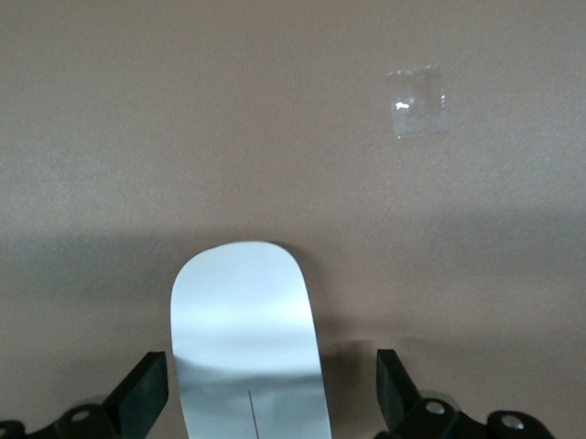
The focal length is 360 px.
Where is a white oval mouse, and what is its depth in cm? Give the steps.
Pixel: (247, 356)
Edge pixels: (174, 357), (315, 335)
Size in the image = √((315 - 174)² + (357 - 335)²) = 143 px
Physical size ≈ 5.9 cm
Distance = focal length × physical size / size in the image = 360 × 5.9 / 143 = 14.9 cm
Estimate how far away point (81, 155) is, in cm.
16.0
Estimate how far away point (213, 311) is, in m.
0.147
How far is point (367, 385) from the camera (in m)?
0.161
